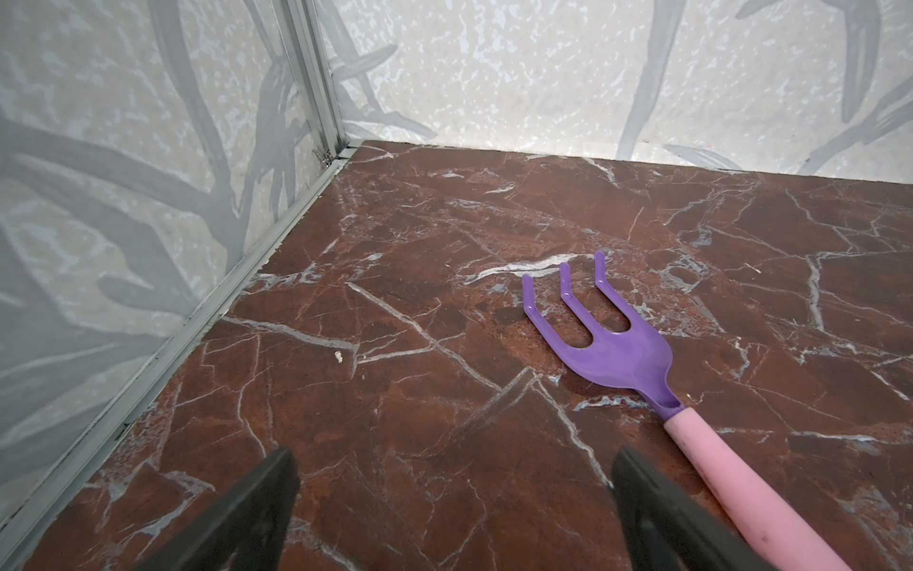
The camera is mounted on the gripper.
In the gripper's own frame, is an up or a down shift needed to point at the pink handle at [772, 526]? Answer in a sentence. In the tool frame, the vertical direction toward the pink handle at [772, 526] is down.
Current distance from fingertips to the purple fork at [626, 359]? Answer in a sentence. The gap from the gripper tips to the purple fork at [626, 359] is around 145 mm.
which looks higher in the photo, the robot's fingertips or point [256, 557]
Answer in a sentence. The robot's fingertips are higher in the photo.
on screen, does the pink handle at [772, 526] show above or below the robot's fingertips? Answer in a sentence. In the photo, the pink handle at [772, 526] is below the robot's fingertips.
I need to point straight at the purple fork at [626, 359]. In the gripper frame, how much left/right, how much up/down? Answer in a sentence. To line the gripper up with the purple fork at [626, 359] in its own frame, it should move 106 mm right and 38 mm down.
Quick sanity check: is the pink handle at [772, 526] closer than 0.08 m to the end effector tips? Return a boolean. false
